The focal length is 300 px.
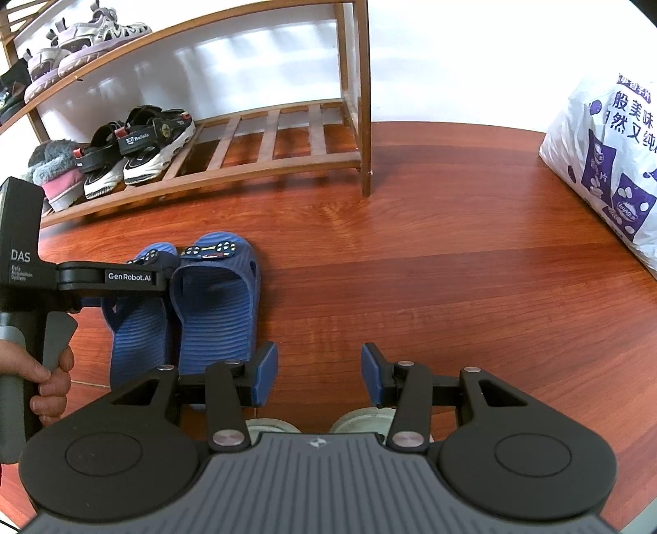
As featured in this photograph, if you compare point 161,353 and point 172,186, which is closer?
point 161,353

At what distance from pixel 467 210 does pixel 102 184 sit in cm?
52.4

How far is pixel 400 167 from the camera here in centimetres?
42.2

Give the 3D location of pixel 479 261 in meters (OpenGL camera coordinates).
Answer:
(0.176, 0.014, -0.304)

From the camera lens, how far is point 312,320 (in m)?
0.278

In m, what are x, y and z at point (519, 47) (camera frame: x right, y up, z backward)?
(0.386, 0.438, -0.368)

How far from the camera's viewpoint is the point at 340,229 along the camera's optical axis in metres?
0.349

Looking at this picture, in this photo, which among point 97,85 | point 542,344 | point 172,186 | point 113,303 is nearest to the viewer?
point 542,344

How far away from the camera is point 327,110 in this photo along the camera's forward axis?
494 mm

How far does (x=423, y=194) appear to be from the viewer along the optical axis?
37.8 cm

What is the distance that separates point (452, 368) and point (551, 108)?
0.649 meters

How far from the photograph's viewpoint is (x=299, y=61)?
1.418 feet

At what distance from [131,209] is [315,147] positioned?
31.4 cm

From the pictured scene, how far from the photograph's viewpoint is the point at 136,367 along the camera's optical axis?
0.233m

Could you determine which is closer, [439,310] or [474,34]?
[439,310]

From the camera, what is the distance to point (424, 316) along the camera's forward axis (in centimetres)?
26.9

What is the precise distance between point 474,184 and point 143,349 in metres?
0.459

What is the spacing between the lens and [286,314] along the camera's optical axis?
285mm

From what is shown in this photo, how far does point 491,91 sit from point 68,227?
865 mm

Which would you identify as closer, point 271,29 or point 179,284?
point 179,284

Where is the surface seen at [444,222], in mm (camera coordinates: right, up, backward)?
(151, 62, -344)

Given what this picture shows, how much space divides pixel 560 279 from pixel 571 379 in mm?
126

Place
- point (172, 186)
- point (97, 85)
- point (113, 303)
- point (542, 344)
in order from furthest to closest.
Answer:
point (97, 85)
point (172, 186)
point (113, 303)
point (542, 344)
